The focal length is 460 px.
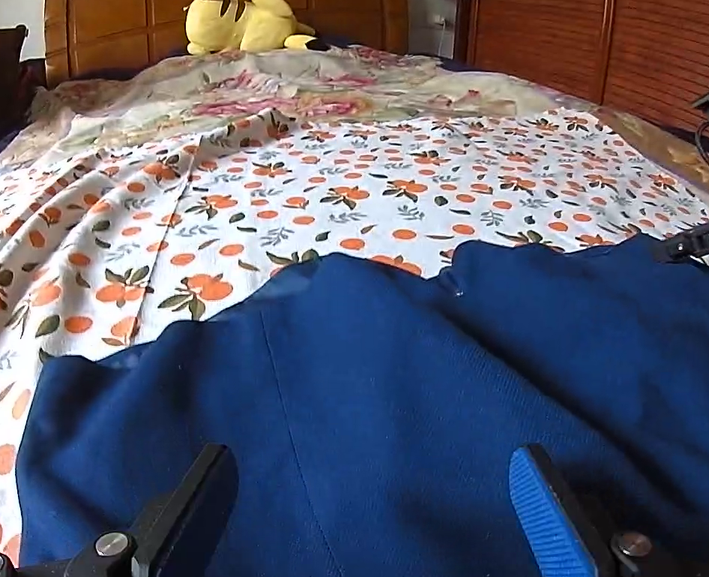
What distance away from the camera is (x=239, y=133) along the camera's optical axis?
0.60 meters

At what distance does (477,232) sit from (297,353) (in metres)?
0.23

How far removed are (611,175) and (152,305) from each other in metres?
0.57

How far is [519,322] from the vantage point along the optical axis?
0.765 ft

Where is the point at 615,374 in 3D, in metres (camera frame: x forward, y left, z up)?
(0.192, -0.124, -0.038)

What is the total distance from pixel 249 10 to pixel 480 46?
81.7 cm

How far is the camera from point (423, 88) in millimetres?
1068

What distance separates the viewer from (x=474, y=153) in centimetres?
58.9

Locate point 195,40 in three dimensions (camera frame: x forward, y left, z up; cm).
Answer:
(132.8, 53.4, 84.2)

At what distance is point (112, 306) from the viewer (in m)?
0.29

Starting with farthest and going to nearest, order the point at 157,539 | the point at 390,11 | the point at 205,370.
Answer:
the point at 390,11, the point at 205,370, the point at 157,539

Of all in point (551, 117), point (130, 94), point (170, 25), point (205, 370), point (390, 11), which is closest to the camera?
point (205, 370)

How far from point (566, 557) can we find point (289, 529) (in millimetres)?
98

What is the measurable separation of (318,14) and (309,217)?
1.61 metres

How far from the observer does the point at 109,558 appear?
64 mm

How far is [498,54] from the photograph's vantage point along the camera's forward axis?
1401mm

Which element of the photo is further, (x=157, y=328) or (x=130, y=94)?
(x=130, y=94)

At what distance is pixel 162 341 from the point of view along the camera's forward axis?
22.2 cm

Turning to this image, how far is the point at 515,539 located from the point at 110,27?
6.137ft

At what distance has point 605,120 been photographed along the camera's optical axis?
72.8 cm

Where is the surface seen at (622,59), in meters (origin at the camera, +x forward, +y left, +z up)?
(0.922, -0.660, 0.598)

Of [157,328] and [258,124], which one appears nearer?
[157,328]

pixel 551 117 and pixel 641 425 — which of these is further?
pixel 551 117
